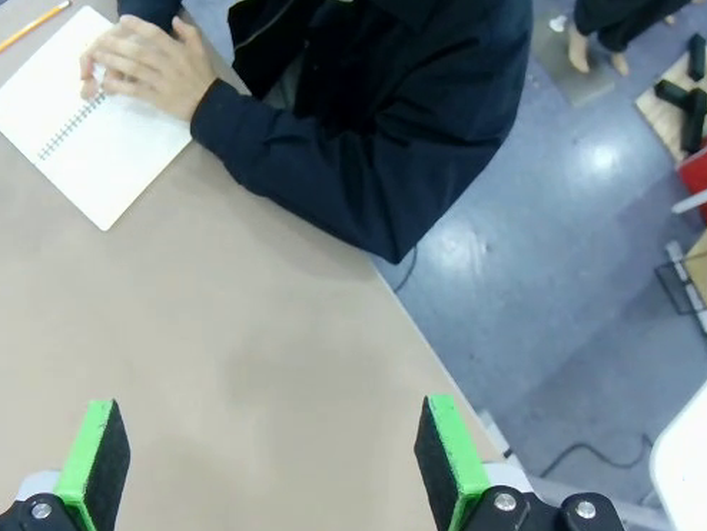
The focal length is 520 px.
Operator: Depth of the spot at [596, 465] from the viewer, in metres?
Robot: ~1.529 m.
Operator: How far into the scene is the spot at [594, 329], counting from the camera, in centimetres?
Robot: ~162.1 cm.
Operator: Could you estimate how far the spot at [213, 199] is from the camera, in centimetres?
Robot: ~59.0 cm.
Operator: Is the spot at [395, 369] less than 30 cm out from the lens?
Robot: No.
